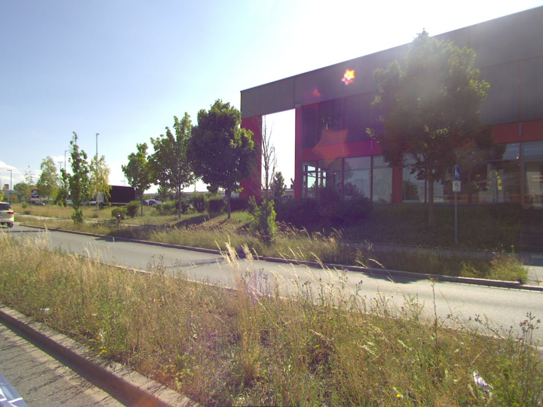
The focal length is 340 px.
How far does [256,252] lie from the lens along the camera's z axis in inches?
449

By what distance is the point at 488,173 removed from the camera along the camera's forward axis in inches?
833

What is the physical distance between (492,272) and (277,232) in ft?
22.0

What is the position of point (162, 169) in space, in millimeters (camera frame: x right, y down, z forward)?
(-8339, -2534, 25378)

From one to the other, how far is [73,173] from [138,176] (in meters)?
7.18

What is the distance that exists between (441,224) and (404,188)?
7707 millimetres

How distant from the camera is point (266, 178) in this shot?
12866 millimetres

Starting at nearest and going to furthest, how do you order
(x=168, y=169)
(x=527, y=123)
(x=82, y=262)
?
(x=82, y=262), (x=527, y=123), (x=168, y=169)

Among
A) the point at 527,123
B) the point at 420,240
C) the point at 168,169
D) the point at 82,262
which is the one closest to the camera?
the point at 82,262

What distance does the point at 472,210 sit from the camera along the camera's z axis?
749 inches

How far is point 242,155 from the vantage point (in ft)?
72.6

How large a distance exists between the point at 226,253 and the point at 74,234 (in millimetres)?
11574

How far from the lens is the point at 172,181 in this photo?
24798mm

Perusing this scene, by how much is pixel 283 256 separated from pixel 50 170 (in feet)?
142

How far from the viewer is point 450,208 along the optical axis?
69.8ft

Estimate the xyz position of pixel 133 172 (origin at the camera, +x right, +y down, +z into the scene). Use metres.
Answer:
(-11.88, -2.62, 28.64)

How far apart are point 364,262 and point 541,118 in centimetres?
1654

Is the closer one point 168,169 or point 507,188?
point 507,188

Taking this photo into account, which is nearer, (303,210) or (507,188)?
(303,210)

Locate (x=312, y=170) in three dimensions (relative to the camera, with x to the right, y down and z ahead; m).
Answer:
(4.03, -3.24, 33.86)

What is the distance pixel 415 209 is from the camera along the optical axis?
20.2 m

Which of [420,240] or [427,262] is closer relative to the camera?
[427,262]

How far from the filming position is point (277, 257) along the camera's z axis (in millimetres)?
10840
